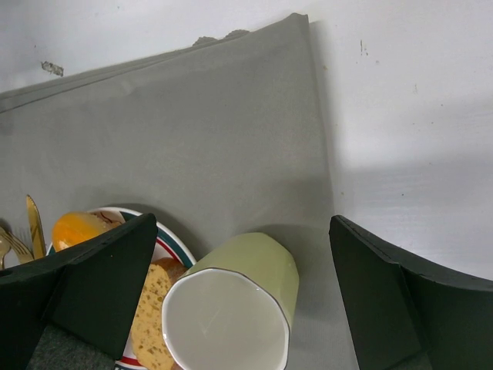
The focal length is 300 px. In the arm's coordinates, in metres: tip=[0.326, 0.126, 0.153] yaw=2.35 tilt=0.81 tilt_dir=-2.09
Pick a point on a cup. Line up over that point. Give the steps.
Cup: at (228, 311)
Spot straight below the gripper: (286, 191)
Error right in the image ≈ -0.019 m
Error up in the image ≈ -0.065 m
Image right, in the arm's axes = (cos(yaw), sin(yaw)) = (cos(2.35), sin(2.35)) = (-0.703, 0.711)
Image up, in the arm's axes = (-sin(yaw), cos(yaw)) = (-0.711, -0.703)
Move = error right * image right + error up * image up = -0.019 * (-0.703, 0.711) + (-0.065) * (-0.711, -0.703) = (0.060, 0.032) m
Target = tip + move = (0.326, 0.126) + (0.060, 0.032) = (0.386, 0.158) m
Distance to move = sqrt(0.060^2 + 0.032^2) = 0.068 m
Already lined up (within 0.02 m)? 0.068 >= 0.02, so no
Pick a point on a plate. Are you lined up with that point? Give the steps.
Plate: at (170, 246)
Spot straight below the gripper: (286, 191)
Error right in the image ≈ -0.109 m
Error up in the image ≈ -0.055 m
Image right, in the arm's axes = (cos(yaw), sin(yaw)) = (cos(2.35), sin(2.35)) = (-0.703, 0.711)
Image up, in the arm's axes = (-sin(yaw), cos(yaw)) = (-0.711, -0.703)
Move = error right * image right + error up * image up = -0.109 * (-0.703, 0.711) + (-0.055) * (-0.711, -0.703) = (0.116, -0.039) m
Target = tip + move = (0.326, 0.126) + (0.116, -0.039) = (0.442, 0.087) m
Distance to move = sqrt(0.116^2 + (-0.039)^2) = 0.122 m
Lined up (within 0.02 m)? 0.122 >= 0.02, so no
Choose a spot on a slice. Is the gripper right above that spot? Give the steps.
Slice: at (152, 354)
Spot straight below the gripper: (286, 191)
Error right in the image ≈ -0.125 m
Error up in the image ≈ -0.162 m
Image right, in the arm's axes = (cos(yaw), sin(yaw)) = (cos(2.35), sin(2.35)) = (-0.703, 0.711)
Image up, in the arm's axes = (-sin(yaw), cos(yaw)) = (-0.711, -0.703)
Move = error right * image right + error up * image up = -0.125 * (-0.703, 0.711) + (-0.162) * (-0.711, -0.703) = (0.203, 0.025) m
Target = tip + move = (0.326, 0.126) + (0.203, 0.025) = (0.529, 0.151) m
Distance to move = sqrt(0.203^2 + 0.025^2) = 0.205 m
Lined up (within 0.02 m)? 0.205 >= 0.02, so no
